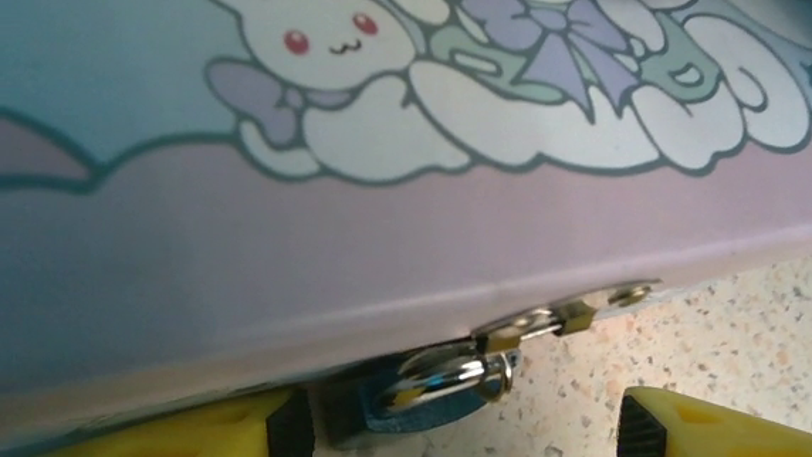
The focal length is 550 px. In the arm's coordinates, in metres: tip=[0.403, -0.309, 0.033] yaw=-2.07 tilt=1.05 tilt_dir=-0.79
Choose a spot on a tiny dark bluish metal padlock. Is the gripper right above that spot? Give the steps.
Tiny dark bluish metal padlock: at (426, 389)
Spot straight below the gripper: (447, 419)
Error right in the picture ≈ -0.010 m
Error up in the picture ≈ 0.001 m
Picture right, in the arm's axes = (cos(yaw), sin(yaw)) = (cos(-2.07), sin(-2.07)) = (-0.479, -0.878)
Picture up, in the arm's axes = (-sin(yaw), cos(yaw)) = (0.878, -0.479)
Move = error right × picture right + error up × picture up = -0.010 × (-0.479, -0.878) + 0.001 × (0.878, -0.479) = (0.006, 0.008) m
Target = tip + move = (0.403, -0.309) + (0.006, 0.008) = (0.409, -0.301) m
Length of the move = √(0.006² + 0.008²) = 0.010 m
Lined up (within 0.02 m)? 0.010 < 0.02, so yes
